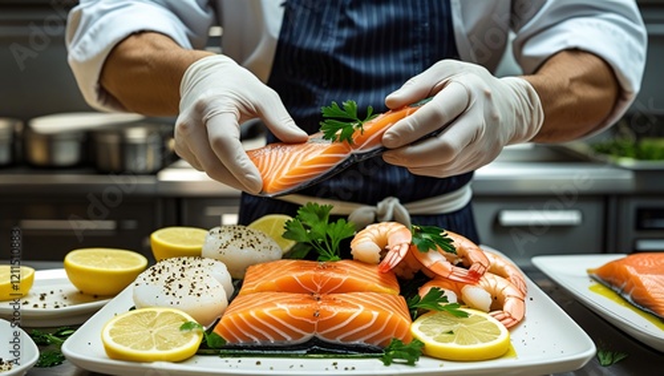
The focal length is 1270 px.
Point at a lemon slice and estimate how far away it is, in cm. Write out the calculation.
Position in the image: (150, 335)
Edge pixels: (101, 336), (202, 335)
Size in pixels = √((202 − 101)² + (336 − 335)²) = 101 px
Actual size ≈ 6.7 cm
Depth = focal length × actual size / size in pixels = 1270 × 6.7 / 101 = 84.2 cm
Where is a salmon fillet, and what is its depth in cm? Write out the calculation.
Position in the image: (315, 319)
Edge pixels: (219, 320), (409, 318)
Size in pixels = √((409 − 219)² + (320 − 318)²) = 190 px
Actual size ≈ 13.0 cm
Depth = focal length × actual size / size in pixels = 1270 × 13.0 / 190 = 86.9 cm
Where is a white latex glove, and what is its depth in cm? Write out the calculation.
Position in the image: (465, 117)
Edge pixels: (383, 140), (538, 97)
Size in pixels = √((538 − 383)² + (140 − 97)²) = 161 px
Actual size ≈ 12.2 cm
Depth = focal length × actual size / size in pixels = 1270 × 12.2 / 161 = 96.2 cm
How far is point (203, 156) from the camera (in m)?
0.975
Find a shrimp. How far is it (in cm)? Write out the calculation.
Position in the image: (496, 296)
Edge pixels: (429, 281), (525, 307)
Size in pixels = √((525 − 429)² + (307 − 281)²) = 99 px
Actual size ≈ 7.3 cm
Depth = focal length × actual size / size in pixels = 1270 × 7.3 / 99 = 93.6 cm
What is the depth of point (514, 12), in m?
1.233
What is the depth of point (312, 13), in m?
1.180
